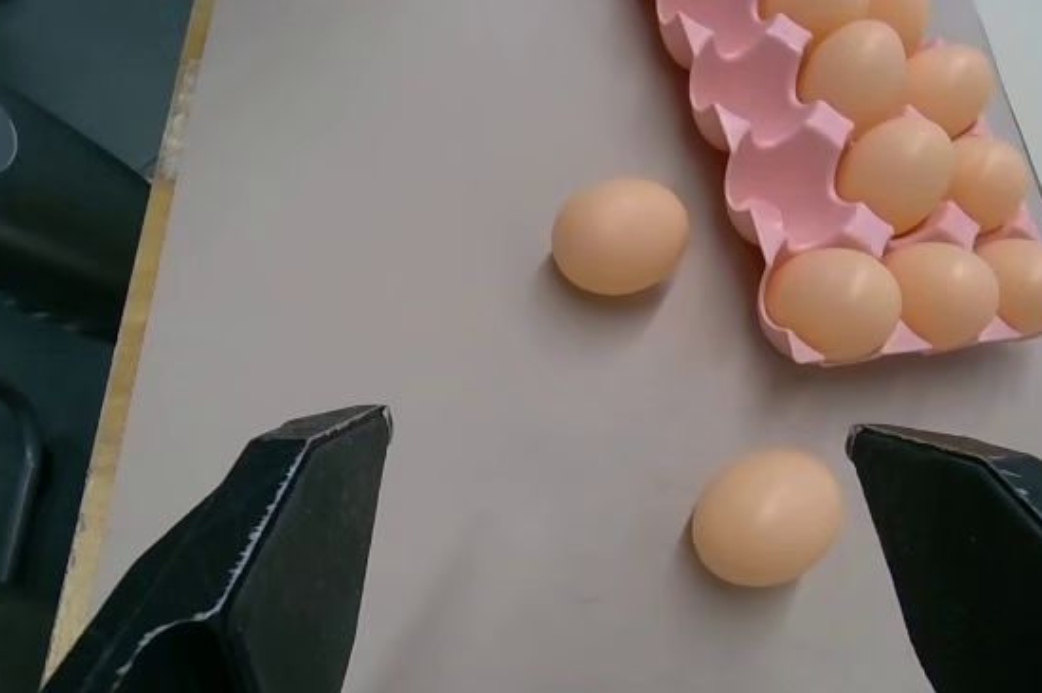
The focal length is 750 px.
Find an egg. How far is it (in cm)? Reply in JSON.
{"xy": [770, 514], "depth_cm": 20.4}
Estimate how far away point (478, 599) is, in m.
0.201
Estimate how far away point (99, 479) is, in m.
0.191
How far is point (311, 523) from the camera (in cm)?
7.3
